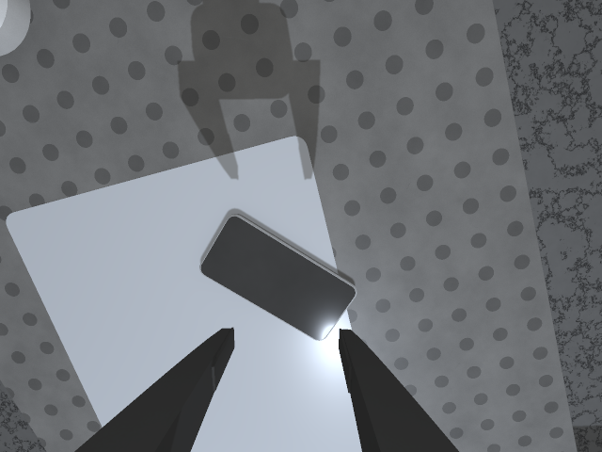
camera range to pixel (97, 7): 8.6 inches.
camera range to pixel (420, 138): 9.3 inches.
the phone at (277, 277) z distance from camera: 10.0 inches.
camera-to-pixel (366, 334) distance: 10.8 inches.
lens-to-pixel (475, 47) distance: 8.7 inches.
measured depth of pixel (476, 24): 8.6 inches.
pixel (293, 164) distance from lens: 9.5 inches.
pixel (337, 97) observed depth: 9.1 inches.
